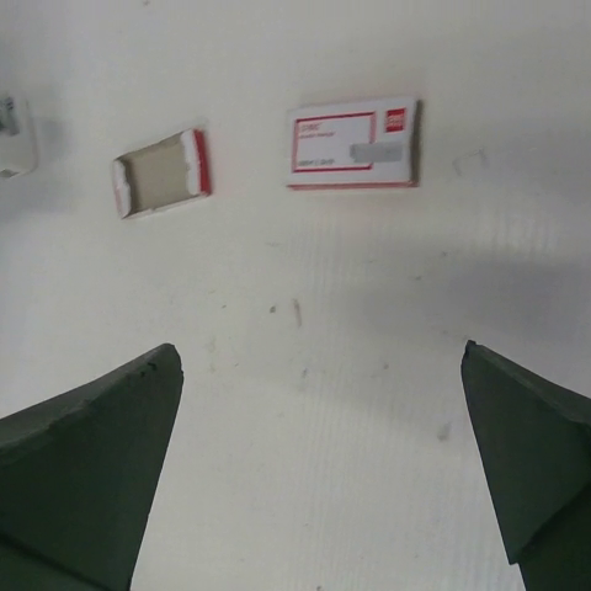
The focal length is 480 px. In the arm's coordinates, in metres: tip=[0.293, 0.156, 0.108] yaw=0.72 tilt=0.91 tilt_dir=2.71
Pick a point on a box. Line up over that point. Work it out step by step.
Box: pixel (347, 144)
Where the gripper would land: (414, 322)
Error right in the image ≈ -0.029 m
Error up in the image ≈ 0.085 m
Image right, in the arm's axes = (cos(yaw), sin(yaw)) = (cos(0.72), sin(0.72)) = (0.752, 0.659)
Image up, in the arm's axes = (-sin(yaw), cos(yaw)) = (-0.659, 0.752)
Move = error right × image right + error up × image up = -0.029 × (0.752, 0.659) + 0.085 × (-0.659, 0.752) = (-0.078, 0.045) m
Goal = tip + move = (0.293, 0.156) + (-0.078, 0.045) = (0.215, 0.201) m
Length of the move = √((-0.078)² + 0.045²) = 0.090 m
Already lined up (within 0.02 m)? 0.090 ≥ 0.02, so no
